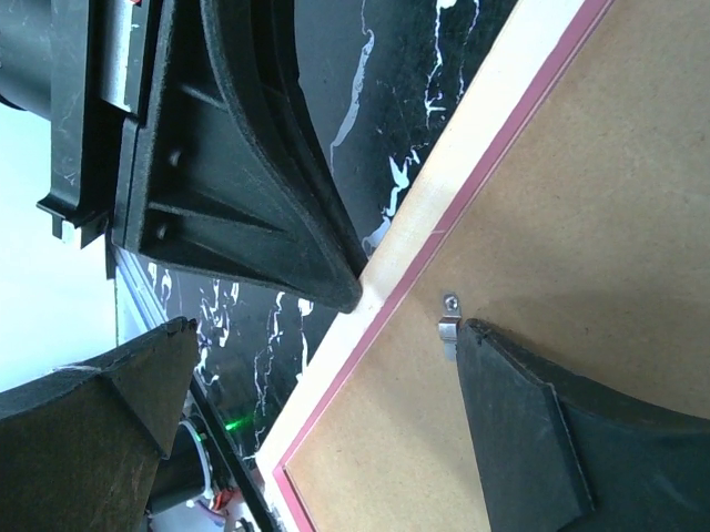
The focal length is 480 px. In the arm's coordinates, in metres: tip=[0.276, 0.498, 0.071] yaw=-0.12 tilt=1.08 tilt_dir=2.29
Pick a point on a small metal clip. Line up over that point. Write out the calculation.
Small metal clip: at (449, 320)
Spot straight below the gripper: (408, 306)
Gap right in the image ≈ 0.019 m
Gap up in the image ≈ -0.001 m
Image right, in the arm's axes = (cos(yaw), sin(yaw)) = (cos(-0.12), sin(-0.12)) = (0.993, -0.120)
Image up, in the arm's axes = (-sin(yaw), cos(yaw)) = (0.120, 0.993)
Move = gap right · image right + gap up · image up = 0.019 · (0.993, -0.120) + (-0.001) · (0.120, 0.993) = (0.019, -0.003) m
Goal = tip + move = (0.276, 0.498) + (0.019, -0.003) = (0.295, 0.495) m
Length of the move = √(0.019² + (-0.003)²) = 0.019 m
Lined up before moving (within 0.02 m)? 0.019 < 0.02, so yes
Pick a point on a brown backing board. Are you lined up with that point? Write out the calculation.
Brown backing board: at (629, 249)
Spot straight below the gripper: (408, 306)
Gap right in the image ≈ 0.070 m
Gap up in the image ≈ 0.031 m
Image right, in the arm's axes = (cos(yaw), sin(yaw)) = (cos(-0.12), sin(-0.12)) = (0.993, -0.120)
Image up, in the arm's axes = (-sin(yaw), cos(yaw)) = (0.120, 0.993)
Move = gap right · image right + gap up · image up = 0.070 · (0.993, -0.120) + 0.031 · (0.120, 0.993) = (0.073, 0.022) m
Goal = tip + move = (0.276, 0.498) + (0.073, 0.022) = (0.349, 0.520) m
Length of the move = √(0.073² + 0.022²) = 0.076 m
Lined up (within 0.02 m)? 0.076 ≥ 0.02, so no
